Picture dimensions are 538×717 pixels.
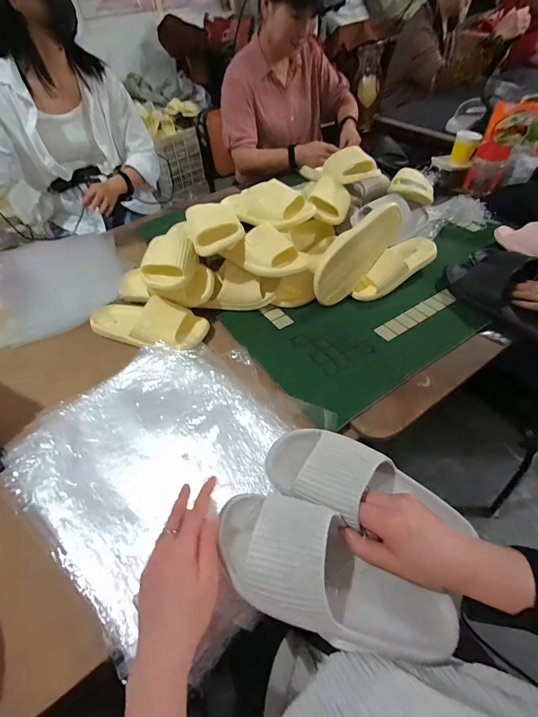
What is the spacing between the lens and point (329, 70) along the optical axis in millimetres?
1352

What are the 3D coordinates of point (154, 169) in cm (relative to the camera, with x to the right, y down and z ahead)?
(-42.8, -70.4, 124.9)

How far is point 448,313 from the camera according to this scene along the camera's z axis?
722mm

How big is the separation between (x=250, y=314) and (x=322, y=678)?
0.59m

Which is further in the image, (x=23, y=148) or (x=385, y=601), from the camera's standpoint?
(x=23, y=148)

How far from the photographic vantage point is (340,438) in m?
0.44

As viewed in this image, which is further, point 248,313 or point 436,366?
point 248,313

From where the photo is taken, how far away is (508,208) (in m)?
1.19

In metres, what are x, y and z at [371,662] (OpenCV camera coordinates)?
(0.107, 0.315, 0.348)

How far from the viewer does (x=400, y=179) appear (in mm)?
923

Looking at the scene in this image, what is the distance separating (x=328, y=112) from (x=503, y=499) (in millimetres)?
1645

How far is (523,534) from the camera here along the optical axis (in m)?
1.10

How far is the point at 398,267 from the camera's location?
736 millimetres

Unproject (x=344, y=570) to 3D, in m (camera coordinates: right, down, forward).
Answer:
(0.082, 0.230, 0.365)

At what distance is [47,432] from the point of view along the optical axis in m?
0.55

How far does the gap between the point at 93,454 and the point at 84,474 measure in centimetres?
3.3

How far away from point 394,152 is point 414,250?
0.59 m

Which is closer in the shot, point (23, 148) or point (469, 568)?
point (469, 568)

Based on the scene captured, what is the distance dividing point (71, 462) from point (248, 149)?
1268 millimetres

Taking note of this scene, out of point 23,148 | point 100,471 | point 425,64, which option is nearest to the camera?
point 100,471

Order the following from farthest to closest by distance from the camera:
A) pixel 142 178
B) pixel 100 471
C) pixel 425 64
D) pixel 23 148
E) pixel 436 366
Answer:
1. pixel 425 64
2. pixel 142 178
3. pixel 23 148
4. pixel 436 366
5. pixel 100 471

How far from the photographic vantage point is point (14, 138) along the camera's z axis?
39.71 inches

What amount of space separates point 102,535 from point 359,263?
0.67 m
